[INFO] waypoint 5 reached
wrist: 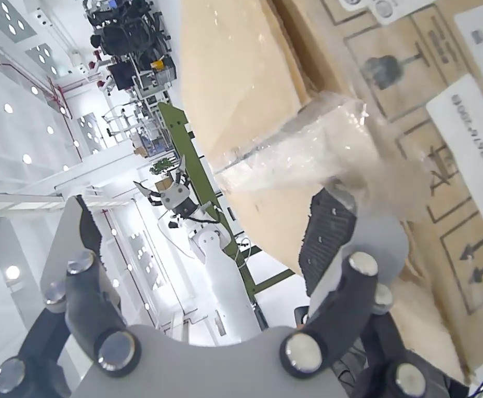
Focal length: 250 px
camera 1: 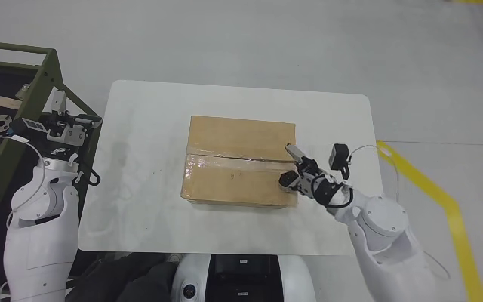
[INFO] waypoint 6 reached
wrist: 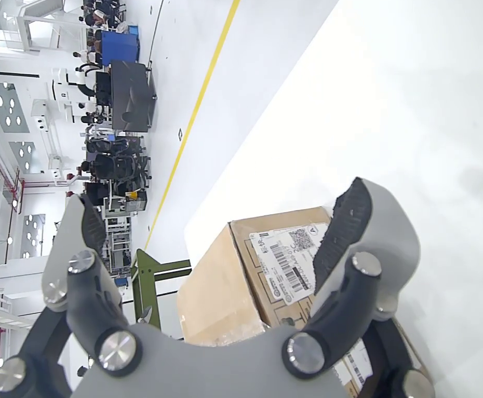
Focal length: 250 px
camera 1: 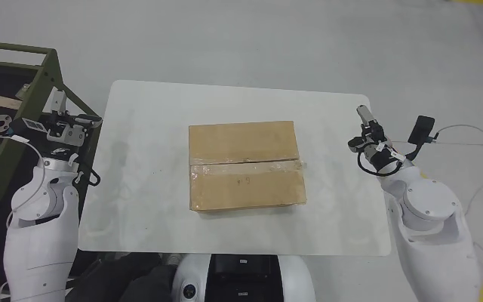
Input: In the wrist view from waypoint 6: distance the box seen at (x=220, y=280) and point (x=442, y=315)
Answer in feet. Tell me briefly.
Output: Straight-line distance, the box seen at (x=220, y=280) to point (x=442, y=315): 0.8ft.
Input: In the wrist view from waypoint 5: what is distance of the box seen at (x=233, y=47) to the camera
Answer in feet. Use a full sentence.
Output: The camera sees the box seen at (x=233, y=47) at a depth of 0.4ft.
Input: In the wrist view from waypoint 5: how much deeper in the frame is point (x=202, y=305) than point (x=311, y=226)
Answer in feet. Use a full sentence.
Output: How much farther point (x=202, y=305) is than point (x=311, y=226) from the camera: 21.4ft.
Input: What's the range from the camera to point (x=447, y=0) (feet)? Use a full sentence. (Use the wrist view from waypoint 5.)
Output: Measured from the camera, point (x=447, y=0) is 0.3ft away.
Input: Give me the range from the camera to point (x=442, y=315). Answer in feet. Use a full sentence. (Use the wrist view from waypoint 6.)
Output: From the lens, point (x=442, y=315) is about 0.9ft away.
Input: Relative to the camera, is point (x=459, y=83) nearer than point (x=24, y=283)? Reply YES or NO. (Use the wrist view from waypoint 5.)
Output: YES
